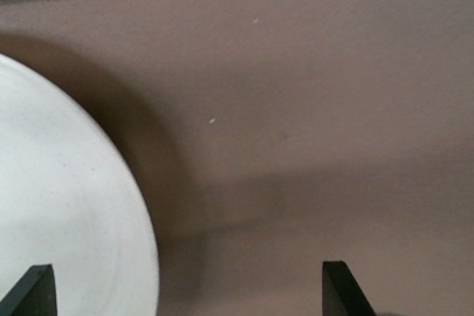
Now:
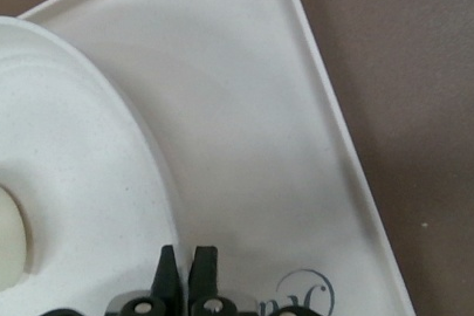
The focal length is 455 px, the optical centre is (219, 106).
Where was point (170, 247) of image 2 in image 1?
on the gripper
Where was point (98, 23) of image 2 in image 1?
out of view
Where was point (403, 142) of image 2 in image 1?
out of view
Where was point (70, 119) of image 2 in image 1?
out of view
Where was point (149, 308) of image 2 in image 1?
on the gripper
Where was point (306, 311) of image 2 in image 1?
on the gripper
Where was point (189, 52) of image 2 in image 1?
out of view
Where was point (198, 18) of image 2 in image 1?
out of view
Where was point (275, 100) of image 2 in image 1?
out of view
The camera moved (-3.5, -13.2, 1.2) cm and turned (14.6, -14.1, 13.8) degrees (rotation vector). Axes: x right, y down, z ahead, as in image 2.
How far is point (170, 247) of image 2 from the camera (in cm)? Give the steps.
Same point in image 1: it moves with the camera, so can't triangulate
Estimated depth ≈ 15.7 cm
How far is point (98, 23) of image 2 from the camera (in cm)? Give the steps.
Same point in image 1: out of view, so can't triangulate
Estimated depth ≈ 22.1 cm
